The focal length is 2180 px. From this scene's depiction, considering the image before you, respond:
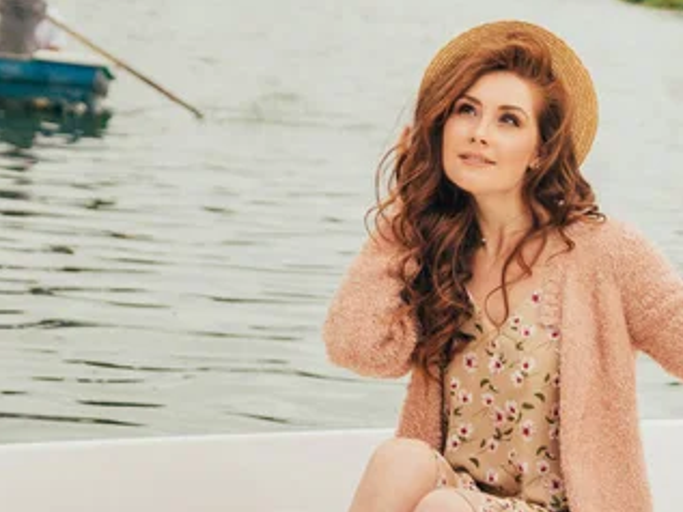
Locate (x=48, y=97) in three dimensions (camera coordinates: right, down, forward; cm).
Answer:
(-213, -115, 1581)

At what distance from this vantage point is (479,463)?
134 inches

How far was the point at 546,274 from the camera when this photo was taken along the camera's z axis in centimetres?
341

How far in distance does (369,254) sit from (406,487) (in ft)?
1.36

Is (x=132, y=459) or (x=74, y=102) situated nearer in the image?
(x=132, y=459)

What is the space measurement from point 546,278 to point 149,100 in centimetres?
1493

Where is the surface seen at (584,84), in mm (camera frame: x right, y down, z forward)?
(392, -276, 3498)

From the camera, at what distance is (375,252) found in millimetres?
3486

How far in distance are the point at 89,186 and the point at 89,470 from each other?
8.71 meters

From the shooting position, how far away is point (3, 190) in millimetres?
12008

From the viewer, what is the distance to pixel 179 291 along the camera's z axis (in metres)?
8.93

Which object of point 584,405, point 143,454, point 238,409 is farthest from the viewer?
point 238,409

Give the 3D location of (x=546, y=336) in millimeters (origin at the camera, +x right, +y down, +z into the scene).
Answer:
(319, 126, 3387)

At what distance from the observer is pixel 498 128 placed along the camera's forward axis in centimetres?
341

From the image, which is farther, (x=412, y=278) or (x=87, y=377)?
(x=87, y=377)

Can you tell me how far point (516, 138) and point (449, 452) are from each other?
20.0 inches

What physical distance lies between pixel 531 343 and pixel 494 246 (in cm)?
18

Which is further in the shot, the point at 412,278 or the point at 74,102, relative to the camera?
the point at 74,102

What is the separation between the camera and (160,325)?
8128 millimetres

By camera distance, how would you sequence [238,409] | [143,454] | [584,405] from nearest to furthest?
[584,405] → [143,454] → [238,409]

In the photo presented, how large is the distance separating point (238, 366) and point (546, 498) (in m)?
4.11

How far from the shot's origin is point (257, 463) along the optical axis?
13.3ft

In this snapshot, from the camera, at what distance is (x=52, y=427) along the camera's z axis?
21.4 ft
